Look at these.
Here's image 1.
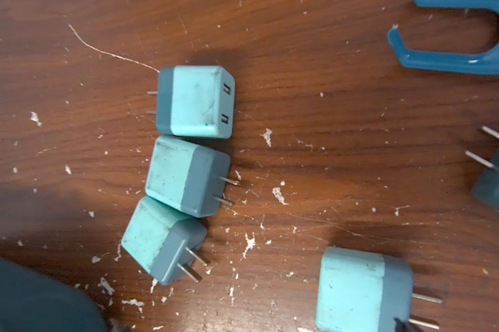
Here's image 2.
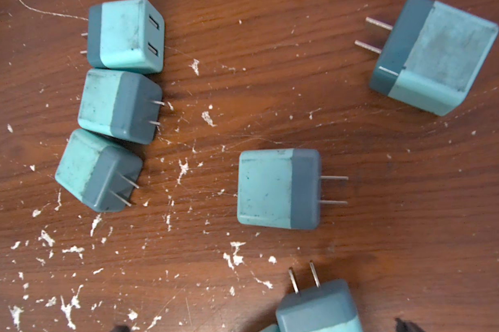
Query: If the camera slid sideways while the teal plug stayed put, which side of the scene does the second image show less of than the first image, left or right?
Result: Left
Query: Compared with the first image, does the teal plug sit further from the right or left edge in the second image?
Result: Right
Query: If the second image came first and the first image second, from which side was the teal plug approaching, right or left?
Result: Left
